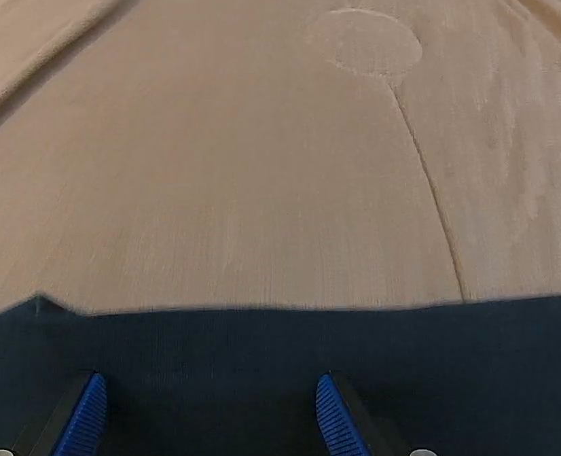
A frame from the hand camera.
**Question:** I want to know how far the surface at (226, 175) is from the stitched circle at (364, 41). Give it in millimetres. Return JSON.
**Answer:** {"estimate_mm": 109}

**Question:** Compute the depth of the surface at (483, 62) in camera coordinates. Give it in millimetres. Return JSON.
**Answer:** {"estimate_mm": 206}

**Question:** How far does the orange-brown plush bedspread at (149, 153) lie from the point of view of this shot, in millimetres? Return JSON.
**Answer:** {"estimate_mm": 177}

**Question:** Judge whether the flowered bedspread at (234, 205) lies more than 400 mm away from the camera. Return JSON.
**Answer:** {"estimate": null}

